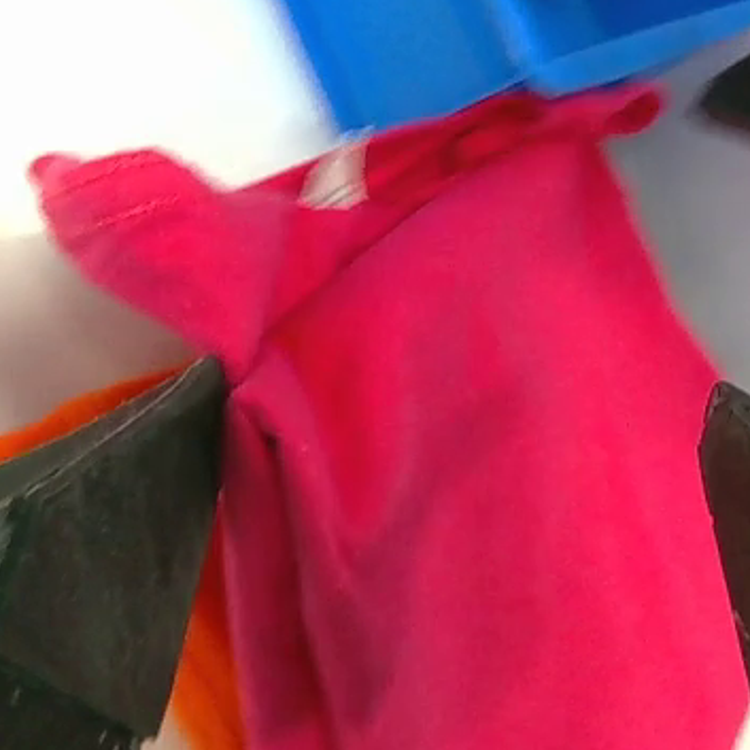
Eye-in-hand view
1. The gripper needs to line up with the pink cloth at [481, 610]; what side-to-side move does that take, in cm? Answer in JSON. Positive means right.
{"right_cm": 0.3}
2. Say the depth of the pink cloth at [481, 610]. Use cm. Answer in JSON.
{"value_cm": 22.5}
